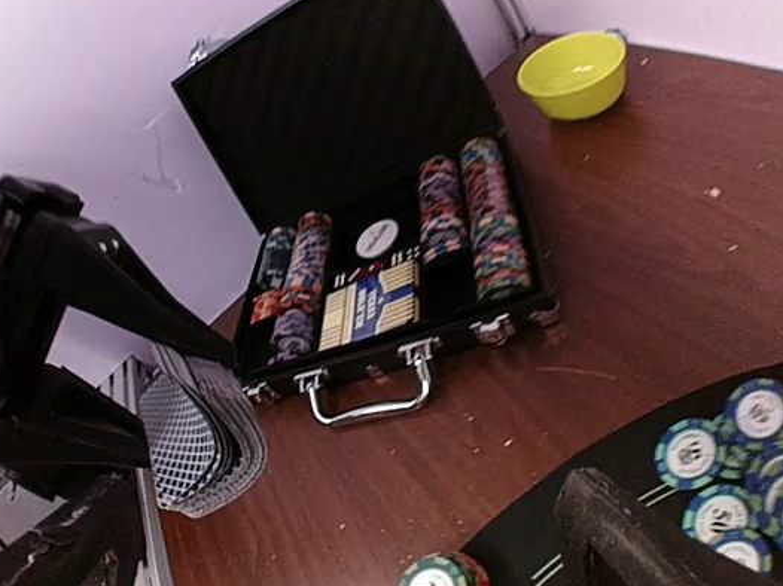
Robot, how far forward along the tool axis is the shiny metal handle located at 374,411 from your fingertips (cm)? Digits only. 21.3
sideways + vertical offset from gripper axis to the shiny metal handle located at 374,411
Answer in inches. 0.9 to the right and 6.6 down
